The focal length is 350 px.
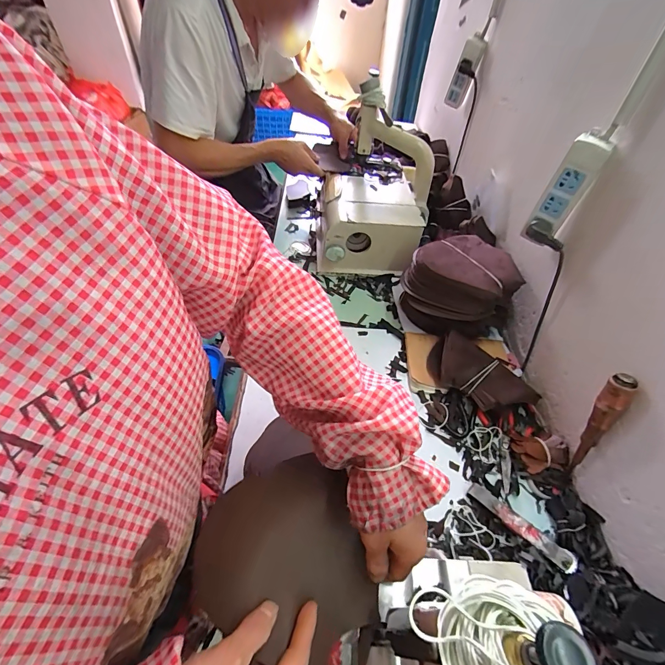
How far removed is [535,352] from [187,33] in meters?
0.853

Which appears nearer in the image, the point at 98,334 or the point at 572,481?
the point at 98,334

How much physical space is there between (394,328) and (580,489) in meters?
0.411

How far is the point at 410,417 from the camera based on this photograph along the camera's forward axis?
11.85 inches

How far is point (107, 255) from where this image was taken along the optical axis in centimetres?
20.4

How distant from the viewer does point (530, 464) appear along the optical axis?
55.4cm

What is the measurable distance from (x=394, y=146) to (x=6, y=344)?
0.875 m

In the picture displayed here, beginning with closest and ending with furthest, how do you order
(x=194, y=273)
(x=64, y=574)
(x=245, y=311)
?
(x=64, y=574), (x=194, y=273), (x=245, y=311)

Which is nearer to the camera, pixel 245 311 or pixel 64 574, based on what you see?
pixel 64 574

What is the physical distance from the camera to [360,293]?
2.739 feet

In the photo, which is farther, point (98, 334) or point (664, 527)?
point (664, 527)

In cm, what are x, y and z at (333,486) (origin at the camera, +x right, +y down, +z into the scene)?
(0.1, 15.5, 35.3)

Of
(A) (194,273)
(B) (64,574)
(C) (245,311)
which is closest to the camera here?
(B) (64,574)

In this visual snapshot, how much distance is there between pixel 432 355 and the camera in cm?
68.5

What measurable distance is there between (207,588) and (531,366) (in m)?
0.637

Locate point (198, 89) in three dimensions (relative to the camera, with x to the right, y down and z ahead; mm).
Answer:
(-257, -466, 671)

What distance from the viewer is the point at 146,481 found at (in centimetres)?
23.4

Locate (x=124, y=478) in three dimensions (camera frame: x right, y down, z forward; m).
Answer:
(-0.129, 0.090, 0.217)

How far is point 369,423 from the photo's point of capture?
29.3 cm

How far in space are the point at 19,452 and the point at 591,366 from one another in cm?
69.6

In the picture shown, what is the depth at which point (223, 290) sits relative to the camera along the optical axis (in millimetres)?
293

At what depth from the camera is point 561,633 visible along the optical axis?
5.77 inches

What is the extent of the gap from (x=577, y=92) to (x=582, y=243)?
13.57 inches
